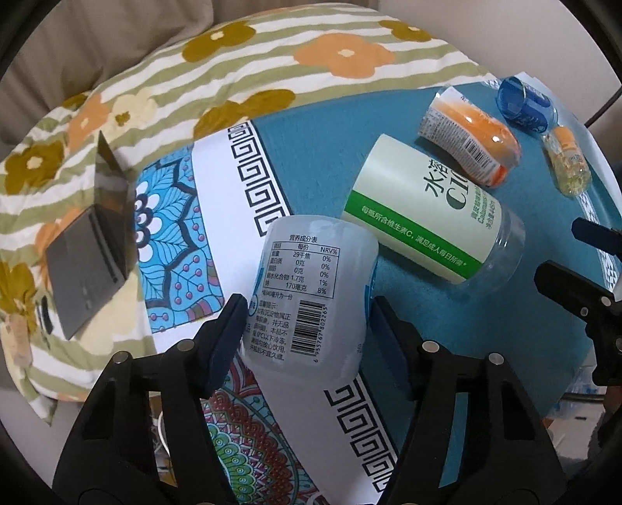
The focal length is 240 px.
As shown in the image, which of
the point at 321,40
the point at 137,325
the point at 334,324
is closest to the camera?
the point at 334,324

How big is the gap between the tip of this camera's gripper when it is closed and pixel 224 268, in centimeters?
6.5

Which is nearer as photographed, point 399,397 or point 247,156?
point 399,397

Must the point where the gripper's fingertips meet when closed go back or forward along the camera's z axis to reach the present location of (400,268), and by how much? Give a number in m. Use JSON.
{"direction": "forward", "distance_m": 0.024}

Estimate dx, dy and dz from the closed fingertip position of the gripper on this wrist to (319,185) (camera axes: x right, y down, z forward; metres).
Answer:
(0.007, -0.075, 0.045)

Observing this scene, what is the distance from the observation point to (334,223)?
10.5 cm

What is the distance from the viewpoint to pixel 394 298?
148mm

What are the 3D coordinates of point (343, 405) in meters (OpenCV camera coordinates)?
(0.022, 0.107, 0.125)

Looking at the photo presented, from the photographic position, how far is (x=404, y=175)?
0.11m

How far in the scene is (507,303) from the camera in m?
0.14

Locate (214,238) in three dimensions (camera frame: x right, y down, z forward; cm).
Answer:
(-6.9, 0.0, 16.3)

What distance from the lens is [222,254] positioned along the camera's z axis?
159 millimetres

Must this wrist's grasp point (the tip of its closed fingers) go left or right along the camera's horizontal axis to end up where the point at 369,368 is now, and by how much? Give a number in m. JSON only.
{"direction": "right", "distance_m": 0.039}

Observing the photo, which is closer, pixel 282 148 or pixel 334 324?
pixel 334 324

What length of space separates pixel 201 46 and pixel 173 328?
872 mm

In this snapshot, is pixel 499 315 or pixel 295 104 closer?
pixel 499 315

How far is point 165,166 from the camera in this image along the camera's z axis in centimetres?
18.8

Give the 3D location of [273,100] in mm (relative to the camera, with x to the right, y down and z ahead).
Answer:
(-80, -306, 464)

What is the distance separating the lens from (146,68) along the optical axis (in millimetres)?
532

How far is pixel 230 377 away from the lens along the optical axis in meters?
0.13

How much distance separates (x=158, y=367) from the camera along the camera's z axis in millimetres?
64

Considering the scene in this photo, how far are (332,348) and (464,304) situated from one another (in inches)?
4.63

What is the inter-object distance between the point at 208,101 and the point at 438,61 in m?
0.68

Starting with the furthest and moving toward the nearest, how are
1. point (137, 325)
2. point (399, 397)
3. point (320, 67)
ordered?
point (320, 67)
point (137, 325)
point (399, 397)

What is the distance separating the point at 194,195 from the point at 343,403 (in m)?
0.19

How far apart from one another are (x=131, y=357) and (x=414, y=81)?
2.333ft
